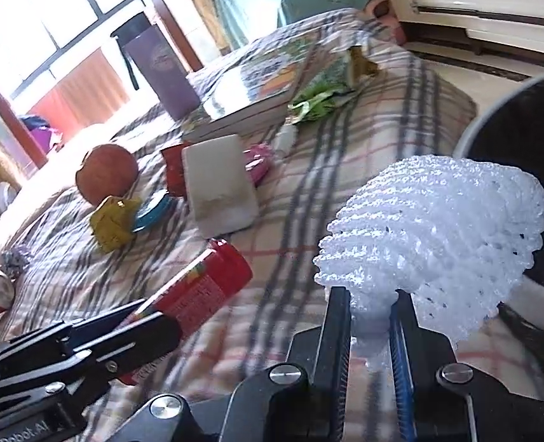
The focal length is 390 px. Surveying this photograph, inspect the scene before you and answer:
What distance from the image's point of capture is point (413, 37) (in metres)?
1.57

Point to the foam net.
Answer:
(430, 235)

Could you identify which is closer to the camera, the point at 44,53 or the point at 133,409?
the point at 133,409

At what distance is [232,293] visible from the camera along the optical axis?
0.20 m

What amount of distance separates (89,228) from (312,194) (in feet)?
1.22

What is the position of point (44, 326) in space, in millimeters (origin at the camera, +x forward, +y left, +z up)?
(395, 276, -124)

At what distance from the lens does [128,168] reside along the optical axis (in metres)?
0.52

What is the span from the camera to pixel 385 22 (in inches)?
62.11

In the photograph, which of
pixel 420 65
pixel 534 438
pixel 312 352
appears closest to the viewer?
pixel 534 438

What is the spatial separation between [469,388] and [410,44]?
5.991 feet

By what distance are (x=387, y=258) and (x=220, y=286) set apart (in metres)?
0.11

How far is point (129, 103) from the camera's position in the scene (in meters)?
3.60

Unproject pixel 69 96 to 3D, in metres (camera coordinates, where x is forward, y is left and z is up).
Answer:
(3.364, 2.065, 1.151)

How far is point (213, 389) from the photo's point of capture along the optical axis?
210mm

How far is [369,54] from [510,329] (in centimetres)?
37.2

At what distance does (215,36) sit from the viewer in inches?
92.24

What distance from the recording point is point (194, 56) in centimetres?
251.9

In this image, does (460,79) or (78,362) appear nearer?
(78,362)
